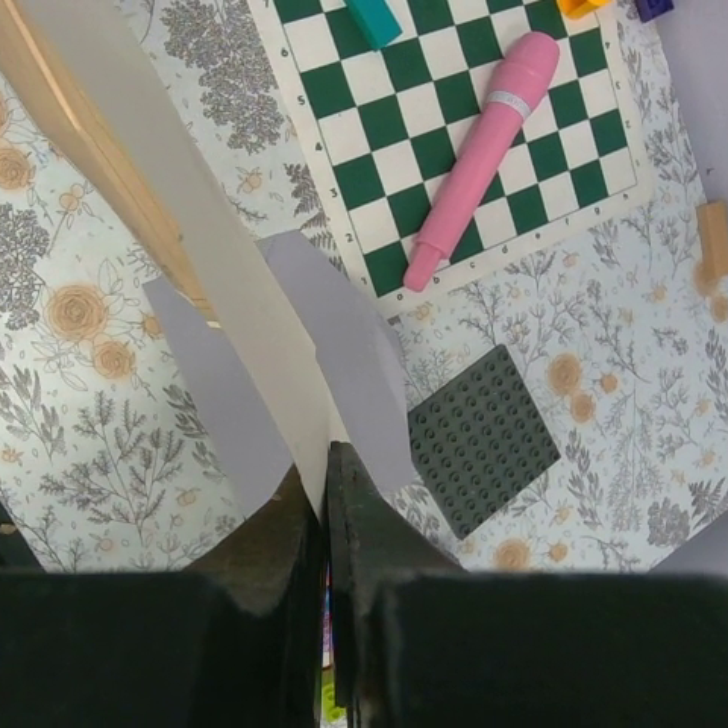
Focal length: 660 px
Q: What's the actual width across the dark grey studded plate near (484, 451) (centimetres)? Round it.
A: Something like 13 cm.
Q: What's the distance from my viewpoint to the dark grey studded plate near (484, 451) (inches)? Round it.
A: 23 in, roughly.
